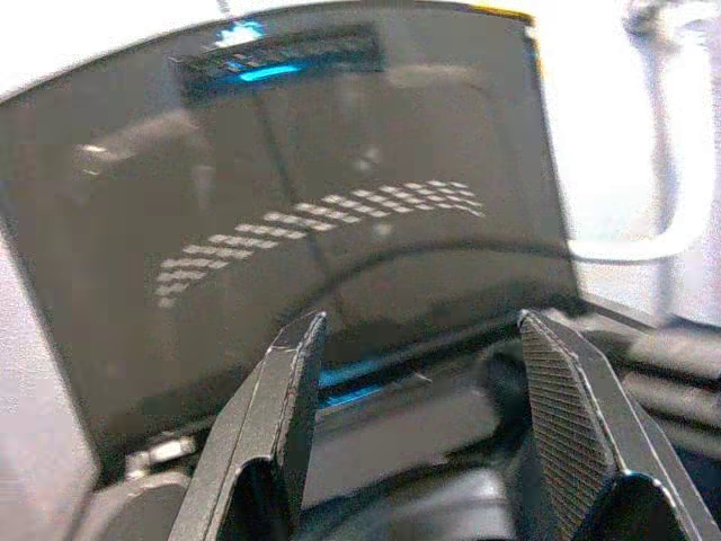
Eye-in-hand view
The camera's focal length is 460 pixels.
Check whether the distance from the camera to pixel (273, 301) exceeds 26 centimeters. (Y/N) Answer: Y
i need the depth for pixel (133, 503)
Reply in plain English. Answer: Pixel (133, 503) sits about 31.2 centimeters away.
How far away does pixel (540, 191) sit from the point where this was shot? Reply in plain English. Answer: Somewhere near 40.5 centimeters.
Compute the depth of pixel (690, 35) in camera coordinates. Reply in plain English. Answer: The camera is 58.8 centimeters from pixel (690, 35).
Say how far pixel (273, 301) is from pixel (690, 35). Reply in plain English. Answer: It comes to 63.5 centimeters.
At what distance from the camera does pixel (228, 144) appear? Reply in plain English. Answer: Roughly 34.0 centimeters from the viewpoint.
